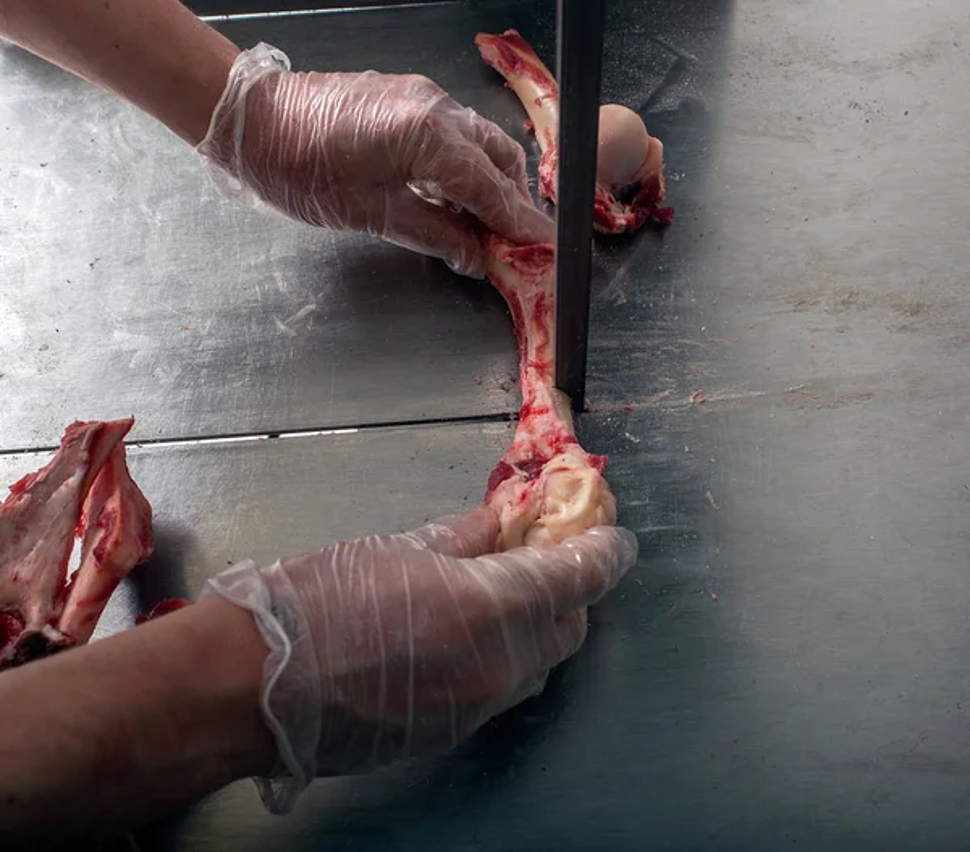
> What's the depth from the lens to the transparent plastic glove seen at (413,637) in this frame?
approx. 0.578 metres
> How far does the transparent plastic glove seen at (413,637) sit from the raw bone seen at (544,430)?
approx. 0.159 metres
